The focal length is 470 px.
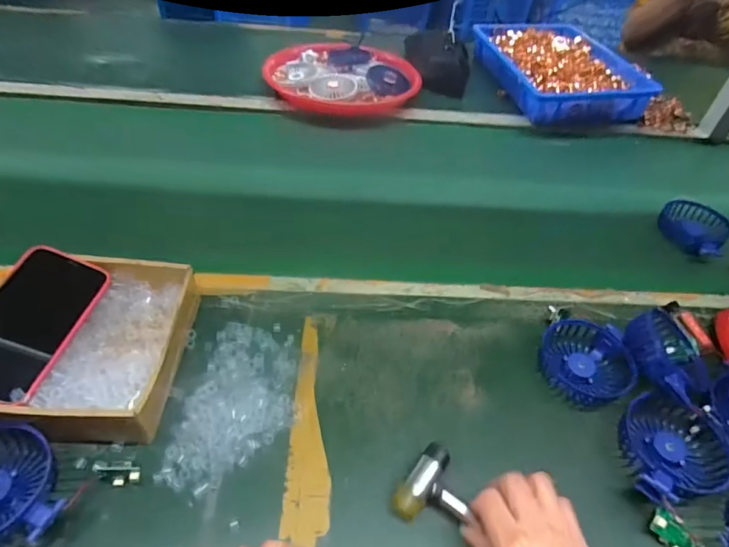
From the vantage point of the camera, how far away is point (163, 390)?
420 millimetres

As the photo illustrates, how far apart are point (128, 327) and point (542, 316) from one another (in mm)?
437

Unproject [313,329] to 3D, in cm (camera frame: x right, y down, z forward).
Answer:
(-5.4, 5.9, 50.0)

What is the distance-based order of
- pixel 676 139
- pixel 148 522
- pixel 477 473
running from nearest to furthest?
pixel 148 522 < pixel 477 473 < pixel 676 139

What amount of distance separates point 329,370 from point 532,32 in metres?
0.92

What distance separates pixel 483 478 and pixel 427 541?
0.08m

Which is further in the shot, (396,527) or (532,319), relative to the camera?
(532,319)

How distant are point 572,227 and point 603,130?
1.129 ft

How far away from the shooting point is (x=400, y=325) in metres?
0.51

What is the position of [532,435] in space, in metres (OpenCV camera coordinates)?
(0.155, 0.150, 0.436)

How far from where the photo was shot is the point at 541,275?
2.238 ft

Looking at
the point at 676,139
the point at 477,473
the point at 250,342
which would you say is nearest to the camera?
the point at 477,473

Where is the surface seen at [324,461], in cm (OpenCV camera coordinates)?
(-3.4, 16.3, 41.0)

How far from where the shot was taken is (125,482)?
0.38 metres

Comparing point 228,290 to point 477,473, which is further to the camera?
point 228,290

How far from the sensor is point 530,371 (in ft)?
1.58

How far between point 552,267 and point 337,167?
0.34m

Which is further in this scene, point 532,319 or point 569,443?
point 532,319

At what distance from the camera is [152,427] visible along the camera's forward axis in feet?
1.32

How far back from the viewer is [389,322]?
1.675ft

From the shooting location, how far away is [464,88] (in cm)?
93.5

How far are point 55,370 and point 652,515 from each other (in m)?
0.52

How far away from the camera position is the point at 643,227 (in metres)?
0.66
